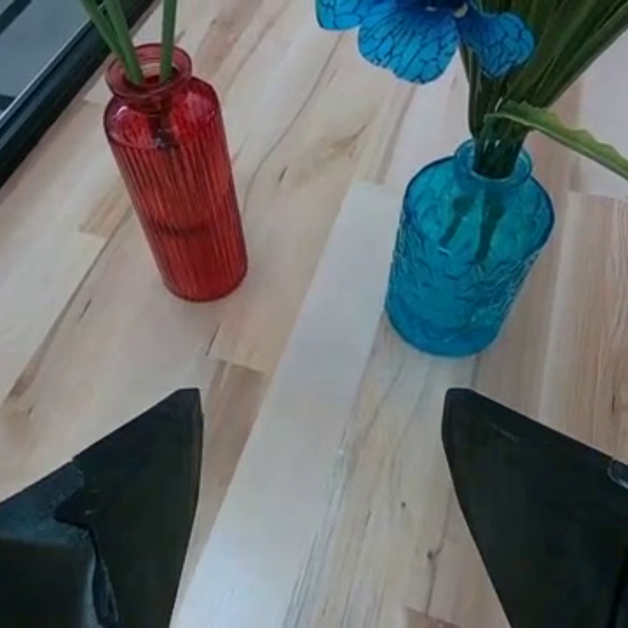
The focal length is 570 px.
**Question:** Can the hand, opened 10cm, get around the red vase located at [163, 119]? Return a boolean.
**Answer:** true

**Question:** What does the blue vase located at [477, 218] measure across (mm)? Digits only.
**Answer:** 57

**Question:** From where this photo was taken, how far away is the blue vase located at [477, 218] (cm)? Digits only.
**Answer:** 22.7

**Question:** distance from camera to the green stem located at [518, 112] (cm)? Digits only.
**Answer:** 17.2

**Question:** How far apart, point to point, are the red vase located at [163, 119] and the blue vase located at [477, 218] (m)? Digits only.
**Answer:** 0.136

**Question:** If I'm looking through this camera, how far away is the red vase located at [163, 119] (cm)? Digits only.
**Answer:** 23.8

